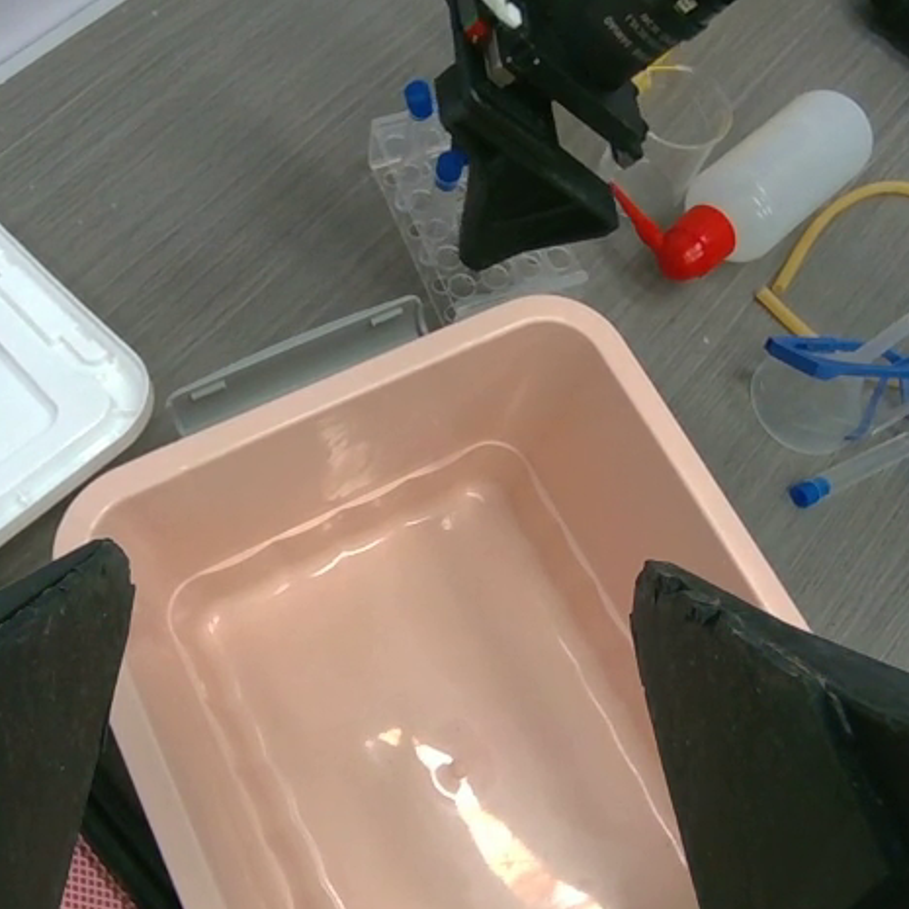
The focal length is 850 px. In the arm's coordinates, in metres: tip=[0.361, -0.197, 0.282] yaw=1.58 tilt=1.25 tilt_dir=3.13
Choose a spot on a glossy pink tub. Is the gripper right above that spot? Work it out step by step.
Glossy pink tub: pixel (388, 540)
Where the gripper would land: (351, 716)
Offset right in the image ≈ 0.016 m
Offset up in the image ≈ 0.085 m
Image right, in the arm's axes = (cos(yaw), sin(yaw)) = (cos(1.58), sin(1.58)) = (-0.009, 1.000)
Image up, in the arm's axes = (-sin(yaw), cos(yaw)) = (-1.000, -0.009)
Move = offset right · image right + offset up · image up = 0.016 · (-0.009, 1.000) + 0.085 · (-1.000, -0.009) = (-0.085, 0.015) m
Goal = tip + move = (0.361, -0.197) + (-0.085, 0.015) = (0.276, -0.182) m
Distance to move = √((-0.085)² + 0.015²) = 0.086 m
Lined up (within 0.02 m)? 0.086 ≥ 0.02, so no
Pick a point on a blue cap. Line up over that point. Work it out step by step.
Blue cap: pixel (808, 491)
Where the gripper would land: (351, 716)
Offset right in the image ≈ 0.239 m
Offset up in the image ≈ 0.115 m
Image right, in the arm's axes = (cos(yaw), sin(yaw)) = (cos(1.58), sin(1.58)) = (-0.009, 1.000)
Image up, in the arm's axes = (-sin(yaw), cos(yaw)) = (-1.000, -0.009)
Move = offset right · image right + offset up · image up = 0.239 · (-0.009, 1.000) + 0.115 · (-1.000, -0.009) = (-0.117, 0.238) m
Goal = tip + move = (0.361, -0.197) + (-0.117, 0.238) = (0.244, 0.041) m
Distance to move = √((-0.117)² + 0.238²) = 0.265 m
Lined up already (within 0.02 m)? 0.265 ≥ 0.02, so no
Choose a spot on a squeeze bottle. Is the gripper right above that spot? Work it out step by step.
Squeeze bottle: pixel (779, 174)
Where the gripper would land: (351, 716)
Offset right in the image ≈ 0.229 m
Offset up in the image ≈ 0.283 m
Image right, in the arm's axes = (cos(yaw), sin(yaw)) = (cos(1.58), sin(1.58)) = (-0.009, 1.000)
Image up, in the arm's axes = (-sin(yaw), cos(yaw)) = (-1.000, -0.009)
Move = offset right · image right + offset up · image up = 0.229 · (-0.009, 1.000) + 0.283 · (-1.000, -0.009) = (-0.285, 0.226) m
Goal = tip + move = (0.361, -0.197) + (-0.285, 0.226) = (0.076, 0.029) m
Distance to move = √((-0.285)² + 0.226²) = 0.364 m
Lined up (within 0.02 m)? 0.364 ≥ 0.02, so no
